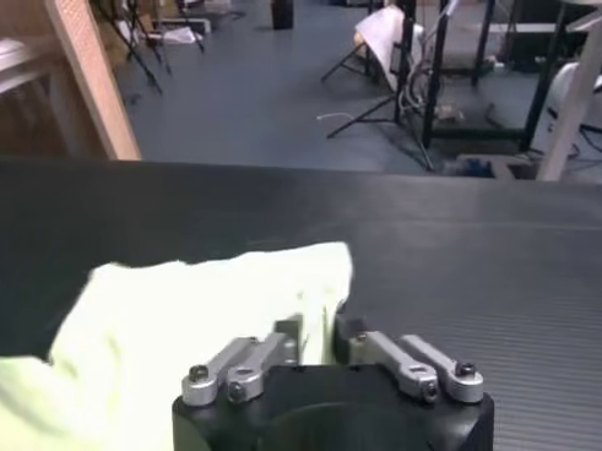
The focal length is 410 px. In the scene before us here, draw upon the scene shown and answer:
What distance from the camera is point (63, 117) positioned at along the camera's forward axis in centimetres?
102.1

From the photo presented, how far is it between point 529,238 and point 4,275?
361 mm

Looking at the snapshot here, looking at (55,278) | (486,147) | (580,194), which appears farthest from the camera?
(486,147)

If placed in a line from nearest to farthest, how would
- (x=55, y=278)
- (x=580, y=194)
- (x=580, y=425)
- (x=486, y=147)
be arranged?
1. (x=580, y=425)
2. (x=55, y=278)
3. (x=580, y=194)
4. (x=486, y=147)

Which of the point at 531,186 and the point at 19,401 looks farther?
the point at 531,186

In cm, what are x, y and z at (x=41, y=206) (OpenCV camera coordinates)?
(-21.4, -1.6, 32.9)

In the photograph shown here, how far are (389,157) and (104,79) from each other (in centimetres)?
135.5

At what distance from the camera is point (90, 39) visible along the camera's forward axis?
982 mm

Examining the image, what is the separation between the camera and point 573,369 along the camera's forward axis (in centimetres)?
20.2

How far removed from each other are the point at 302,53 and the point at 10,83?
298.9 centimetres

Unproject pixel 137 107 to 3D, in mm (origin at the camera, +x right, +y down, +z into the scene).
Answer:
(-1071, -777, 2651)

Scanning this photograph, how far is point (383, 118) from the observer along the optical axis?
2.316m

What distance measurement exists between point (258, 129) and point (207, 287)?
2186 mm

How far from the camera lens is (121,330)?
0.747 ft

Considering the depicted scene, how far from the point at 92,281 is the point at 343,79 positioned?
9.720 ft

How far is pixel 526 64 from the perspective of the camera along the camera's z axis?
9.971 ft

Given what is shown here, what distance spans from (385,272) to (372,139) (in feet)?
6.607

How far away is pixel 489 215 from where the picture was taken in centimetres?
30.3

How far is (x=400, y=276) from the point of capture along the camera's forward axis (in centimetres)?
25.6

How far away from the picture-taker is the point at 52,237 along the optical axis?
0.299m

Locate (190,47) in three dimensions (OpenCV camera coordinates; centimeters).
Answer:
(-102.6, -165.9, 376.5)

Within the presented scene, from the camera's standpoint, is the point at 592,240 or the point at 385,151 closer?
the point at 592,240

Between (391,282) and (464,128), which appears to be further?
(464,128)
